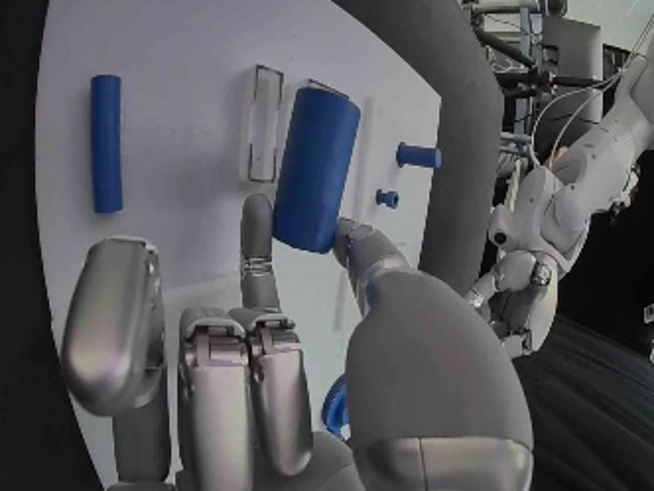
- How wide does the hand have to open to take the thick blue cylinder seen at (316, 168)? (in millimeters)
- 30 mm.
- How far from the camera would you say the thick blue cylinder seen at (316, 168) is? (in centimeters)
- 11.4 cm.
